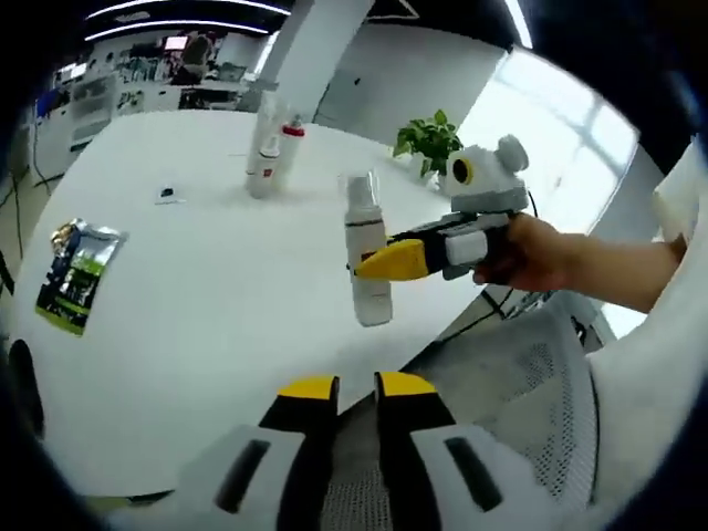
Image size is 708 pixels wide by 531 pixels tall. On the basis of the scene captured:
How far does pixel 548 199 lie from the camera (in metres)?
1.654

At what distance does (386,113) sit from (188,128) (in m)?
2.709

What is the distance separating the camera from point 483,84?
5.561 ft

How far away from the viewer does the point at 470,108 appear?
1901mm

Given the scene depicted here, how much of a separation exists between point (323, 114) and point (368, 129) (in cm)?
100.3

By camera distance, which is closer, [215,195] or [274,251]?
[274,251]

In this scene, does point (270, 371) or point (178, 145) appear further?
point (178, 145)

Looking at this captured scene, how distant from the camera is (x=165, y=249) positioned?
21.6 centimetres

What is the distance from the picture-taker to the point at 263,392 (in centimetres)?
17.2

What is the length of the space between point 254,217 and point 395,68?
10.660 feet

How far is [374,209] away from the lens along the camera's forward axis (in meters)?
0.163

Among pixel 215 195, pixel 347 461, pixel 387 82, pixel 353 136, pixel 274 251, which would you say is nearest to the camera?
pixel 347 461

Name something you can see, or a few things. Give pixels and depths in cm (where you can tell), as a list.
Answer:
- table (199, 321): 18.7 cm
- flat packet (72, 273)

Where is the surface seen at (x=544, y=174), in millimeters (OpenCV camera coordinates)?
(1838, -901, 1613)

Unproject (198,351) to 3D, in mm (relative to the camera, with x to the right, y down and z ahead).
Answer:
(-146, 78, 166)

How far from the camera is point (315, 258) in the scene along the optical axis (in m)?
0.331

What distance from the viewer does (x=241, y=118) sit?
72.1 cm

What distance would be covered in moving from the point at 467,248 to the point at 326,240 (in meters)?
0.256
